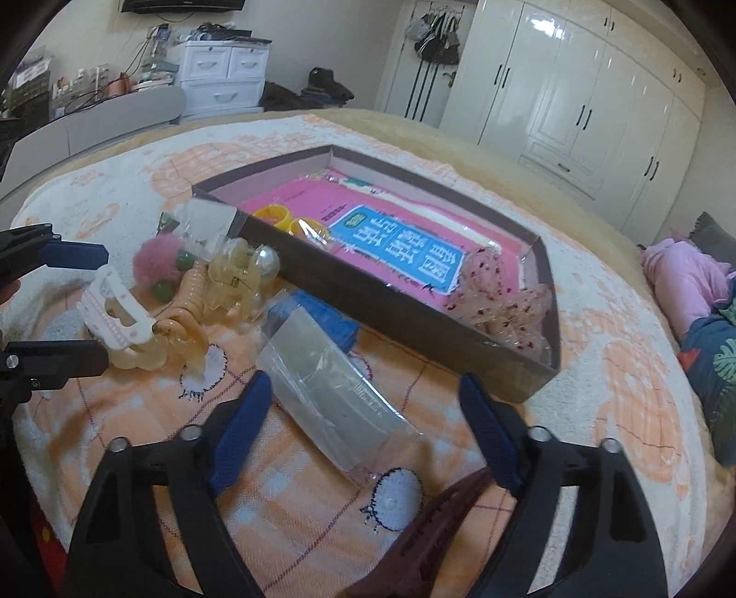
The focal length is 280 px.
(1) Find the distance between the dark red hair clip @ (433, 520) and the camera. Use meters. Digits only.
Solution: 0.084
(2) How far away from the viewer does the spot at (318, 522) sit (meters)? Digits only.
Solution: 0.087
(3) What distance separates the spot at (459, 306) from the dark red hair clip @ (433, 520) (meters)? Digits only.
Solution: 0.128
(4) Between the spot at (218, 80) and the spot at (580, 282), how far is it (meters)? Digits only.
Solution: 1.666
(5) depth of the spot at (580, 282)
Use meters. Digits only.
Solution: 0.311
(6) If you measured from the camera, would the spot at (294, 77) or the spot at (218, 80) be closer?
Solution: spot at (218, 80)
